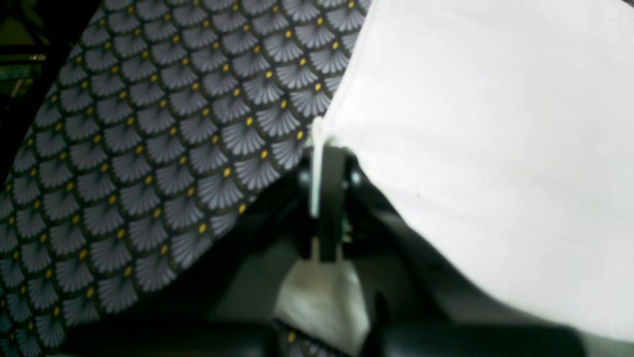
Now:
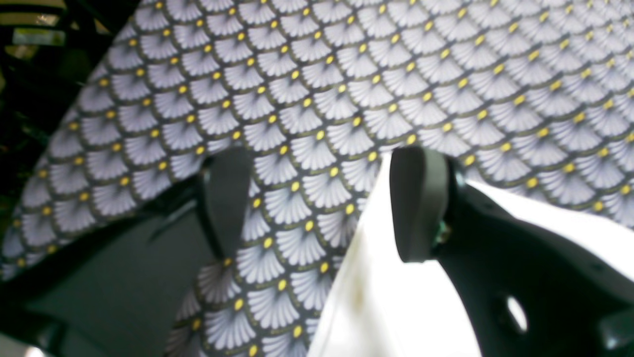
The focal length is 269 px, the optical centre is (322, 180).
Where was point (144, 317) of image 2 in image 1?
on the gripper
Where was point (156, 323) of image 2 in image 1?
on the gripper
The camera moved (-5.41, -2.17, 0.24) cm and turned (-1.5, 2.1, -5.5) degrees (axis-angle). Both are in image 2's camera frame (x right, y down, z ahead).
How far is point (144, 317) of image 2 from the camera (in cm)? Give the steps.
Match in image 1: it moves with the camera, so can't triangulate
Depth by eye: about 6.2 cm
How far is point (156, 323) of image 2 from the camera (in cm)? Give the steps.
Match in image 1: it moves with the camera, so can't triangulate
Depth by eye: about 6.5 cm
